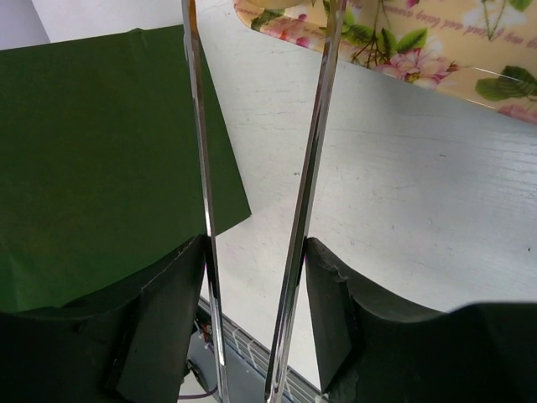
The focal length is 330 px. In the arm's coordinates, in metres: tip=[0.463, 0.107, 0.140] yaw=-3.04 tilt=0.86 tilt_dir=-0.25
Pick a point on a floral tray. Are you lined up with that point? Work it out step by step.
Floral tray: at (419, 42)
Where the gripper would land if lowered straight down: (396, 158)
Error right in the image ~ -0.001 m
Error up in the image ~ 0.070 m
Image right, in the arm's axes = (cos(yaw), sin(yaw)) = (cos(-3.04), sin(-3.04)) = (-0.995, -0.101)
Image up, in the arm's axes = (-sin(yaw), cos(yaw)) = (0.101, -0.995)
Move = error right * image right + error up * image up = -0.001 * (-0.995, -0.101) + 0.070 * (0.101, -0.995) = (0.008, -0.070) m
Goal = tip + move = (0.463, 0.107) + (0.008, -0.070) = (0.471, 0.037) m
Length of the move = sqrt(0.008**2 + (-0.070)**2) = 0.070 m
Lined up (within 0.02 m)? 0.070 >= 0.02, so no
